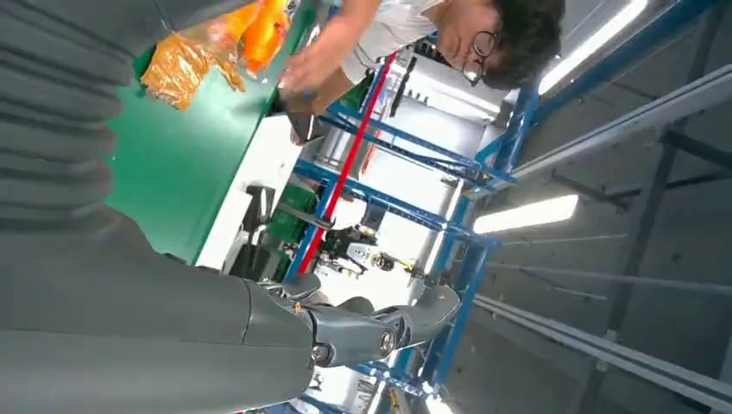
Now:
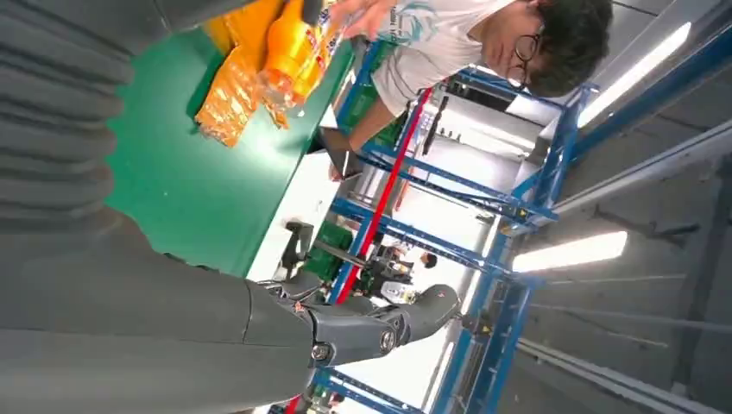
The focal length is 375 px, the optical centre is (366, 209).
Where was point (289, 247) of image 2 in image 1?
[250, 210]
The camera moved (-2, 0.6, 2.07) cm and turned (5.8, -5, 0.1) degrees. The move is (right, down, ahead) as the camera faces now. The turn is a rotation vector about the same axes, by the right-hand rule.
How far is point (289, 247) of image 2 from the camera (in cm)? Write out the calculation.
In image 1: (250, 210)
Lens distortion: small
Corrected for the turn = (250, 210) rotated by (-5.8, 5, -0.1) degrees = (285, 248)
Parallax in x = 285 - 289 = -4 px, too small to triangulate
Estimated depth ≈ 116.6 cm
